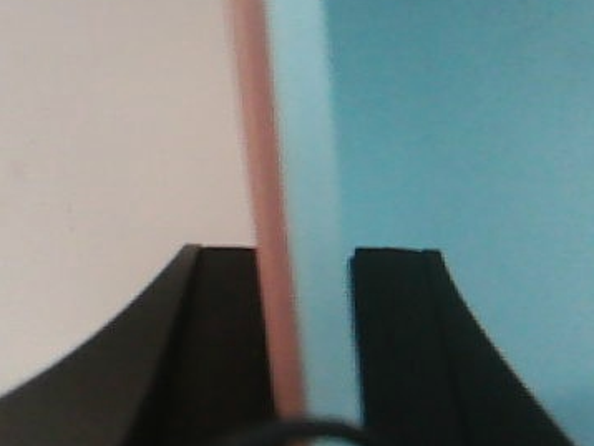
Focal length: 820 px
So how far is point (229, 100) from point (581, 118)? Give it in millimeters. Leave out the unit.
122

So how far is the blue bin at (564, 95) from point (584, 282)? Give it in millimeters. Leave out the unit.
45

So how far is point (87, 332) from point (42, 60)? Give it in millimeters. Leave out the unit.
90

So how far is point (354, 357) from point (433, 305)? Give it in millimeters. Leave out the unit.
16

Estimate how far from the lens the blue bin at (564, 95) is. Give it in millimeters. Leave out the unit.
194

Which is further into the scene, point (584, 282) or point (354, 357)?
point (584, 282)

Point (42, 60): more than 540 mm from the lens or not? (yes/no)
no

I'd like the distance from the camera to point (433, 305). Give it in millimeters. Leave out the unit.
97

